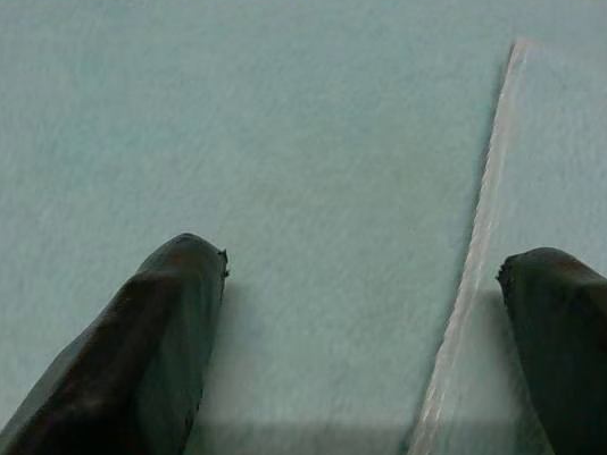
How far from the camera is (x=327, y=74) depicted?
145mm

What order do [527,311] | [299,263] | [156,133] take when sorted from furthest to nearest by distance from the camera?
[156,133]
[299,263]
[527,311]

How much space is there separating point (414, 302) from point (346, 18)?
0.105 meters

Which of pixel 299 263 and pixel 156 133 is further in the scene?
pixel 156 133

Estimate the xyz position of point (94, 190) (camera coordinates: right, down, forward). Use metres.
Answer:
(-0.054, -0.010, 0.123)

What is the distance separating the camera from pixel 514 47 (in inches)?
6.13

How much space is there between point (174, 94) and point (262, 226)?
0.169ft

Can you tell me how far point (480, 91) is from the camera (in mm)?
143

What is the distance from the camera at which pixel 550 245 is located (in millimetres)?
113

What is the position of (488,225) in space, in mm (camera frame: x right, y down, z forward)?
(47, 0, 117)

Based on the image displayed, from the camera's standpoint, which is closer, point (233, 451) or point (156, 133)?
point (233, 451)

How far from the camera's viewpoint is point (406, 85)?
144mm

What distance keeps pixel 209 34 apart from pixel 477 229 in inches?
4.08

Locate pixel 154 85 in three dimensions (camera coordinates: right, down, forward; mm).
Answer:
(-44, -42, 140)

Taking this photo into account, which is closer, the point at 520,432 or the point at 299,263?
the point at 520,432

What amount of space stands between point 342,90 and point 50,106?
8.3 centimetres

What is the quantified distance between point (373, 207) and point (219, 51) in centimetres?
7.3

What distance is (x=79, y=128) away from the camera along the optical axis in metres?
0.132

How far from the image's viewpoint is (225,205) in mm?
121

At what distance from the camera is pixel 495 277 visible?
4.25 inches

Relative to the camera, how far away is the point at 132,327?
6.5cm

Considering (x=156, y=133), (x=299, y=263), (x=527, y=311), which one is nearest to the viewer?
(x=527, y=311)
